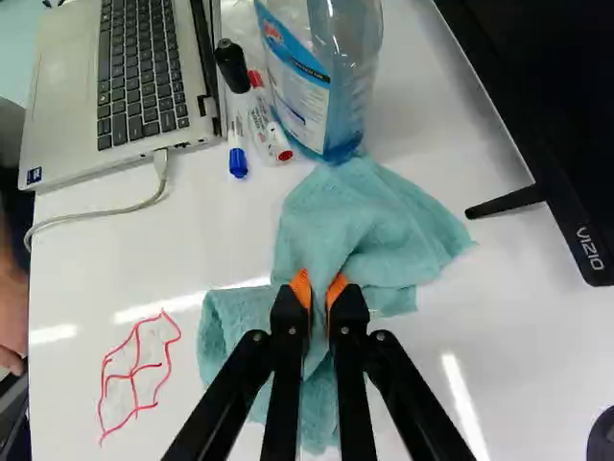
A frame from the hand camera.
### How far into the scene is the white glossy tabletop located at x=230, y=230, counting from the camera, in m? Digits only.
0.228

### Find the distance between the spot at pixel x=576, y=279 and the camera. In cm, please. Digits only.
20.7

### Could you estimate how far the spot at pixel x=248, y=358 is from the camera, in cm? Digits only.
11.0

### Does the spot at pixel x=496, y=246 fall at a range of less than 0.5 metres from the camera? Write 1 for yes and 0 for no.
1

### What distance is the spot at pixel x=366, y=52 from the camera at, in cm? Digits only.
14.2

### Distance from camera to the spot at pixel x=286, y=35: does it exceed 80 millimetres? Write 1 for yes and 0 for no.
1

